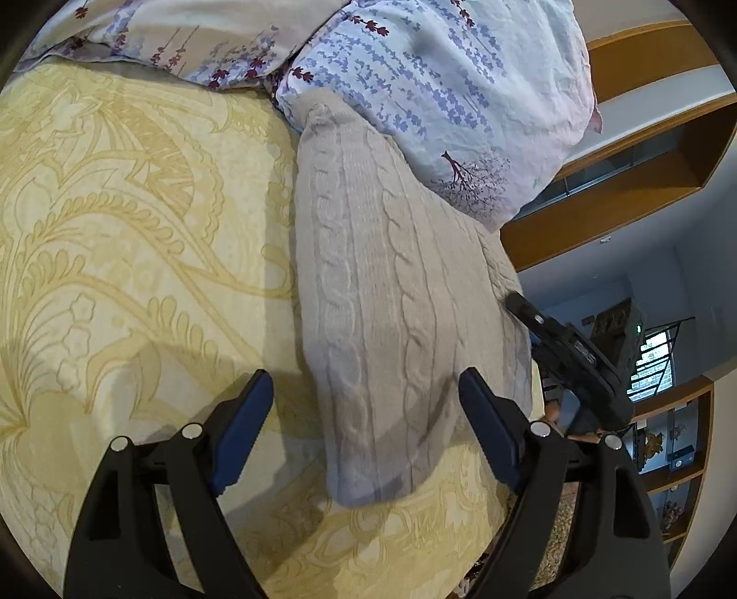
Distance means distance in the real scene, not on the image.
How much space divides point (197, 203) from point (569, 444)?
17.9 centimetres

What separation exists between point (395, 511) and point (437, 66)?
32.3 cm

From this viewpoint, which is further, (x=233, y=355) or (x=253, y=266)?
(x=253, y=266)

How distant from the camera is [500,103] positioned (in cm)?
19.9

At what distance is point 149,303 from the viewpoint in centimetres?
8.8

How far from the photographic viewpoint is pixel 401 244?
13.3cm

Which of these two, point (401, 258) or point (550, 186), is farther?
point (550, 186)

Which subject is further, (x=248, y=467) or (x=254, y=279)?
(x=254, y=279)

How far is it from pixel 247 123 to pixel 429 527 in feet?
1.006

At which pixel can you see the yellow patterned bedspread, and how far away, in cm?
[138, 240], 8.9 cm

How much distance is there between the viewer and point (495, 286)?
0.243 meters

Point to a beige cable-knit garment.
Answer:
(383, 286)

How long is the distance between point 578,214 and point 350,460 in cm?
179.5

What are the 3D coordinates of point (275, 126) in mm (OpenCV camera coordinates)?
(-68, -129, 172)

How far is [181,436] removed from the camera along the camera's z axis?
0.208 ft

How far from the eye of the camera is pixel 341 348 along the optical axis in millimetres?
111

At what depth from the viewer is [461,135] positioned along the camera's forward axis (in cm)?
22.4

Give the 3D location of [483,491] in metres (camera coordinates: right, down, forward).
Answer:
(0.114, 0.185, 0.212)

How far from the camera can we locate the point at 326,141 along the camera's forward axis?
0.148 metres
